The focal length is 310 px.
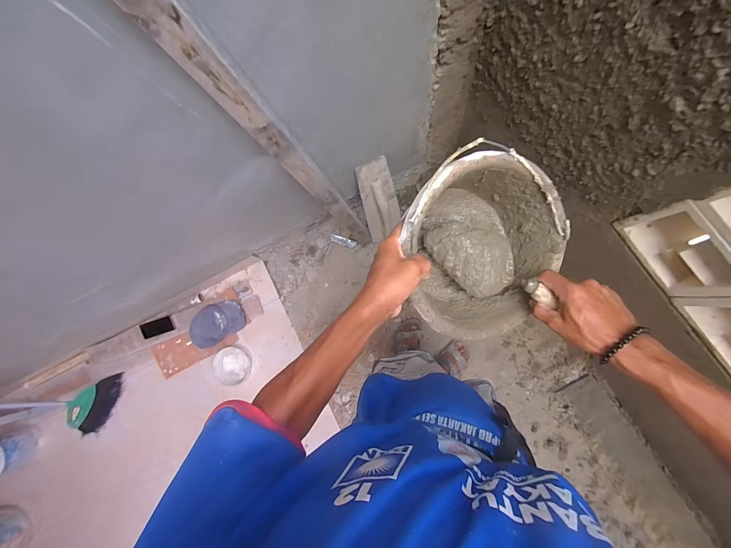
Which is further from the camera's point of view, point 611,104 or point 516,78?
point 516,78

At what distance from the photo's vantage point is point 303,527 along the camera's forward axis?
0.215 m

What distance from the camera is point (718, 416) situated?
296 mm

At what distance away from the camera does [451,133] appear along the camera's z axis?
1.064 metres

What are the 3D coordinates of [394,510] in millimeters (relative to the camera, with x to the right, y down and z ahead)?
(21, 168, 221)

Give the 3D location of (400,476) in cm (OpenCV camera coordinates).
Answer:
(2.9, 16.8, 25.8)

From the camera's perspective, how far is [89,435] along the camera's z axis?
4.752 ft

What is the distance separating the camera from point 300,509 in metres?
0.232

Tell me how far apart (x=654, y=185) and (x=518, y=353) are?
870 millimetres

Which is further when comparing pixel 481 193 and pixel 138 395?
pixel 138 395

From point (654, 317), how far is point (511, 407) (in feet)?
2.183

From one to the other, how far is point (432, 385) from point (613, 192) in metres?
0.547

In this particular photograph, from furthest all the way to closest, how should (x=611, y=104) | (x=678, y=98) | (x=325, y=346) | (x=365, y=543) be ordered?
(x=611, y=104) → (x=678, y=98) → (x=325, y=346) → (x=365, y=543)

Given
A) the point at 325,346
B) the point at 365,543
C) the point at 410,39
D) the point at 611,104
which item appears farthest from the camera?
the point at 410,39

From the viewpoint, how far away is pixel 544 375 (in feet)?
4.110

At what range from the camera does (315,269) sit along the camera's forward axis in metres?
1.424

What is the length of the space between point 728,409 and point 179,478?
20.16 inches

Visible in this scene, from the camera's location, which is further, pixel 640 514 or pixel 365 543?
pixel 640 514

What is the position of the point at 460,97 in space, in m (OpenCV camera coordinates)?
(0.279, -0.518, 0.912)

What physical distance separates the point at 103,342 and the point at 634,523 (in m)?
2.245

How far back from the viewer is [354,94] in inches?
27.83

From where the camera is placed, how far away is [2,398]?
146.4cm
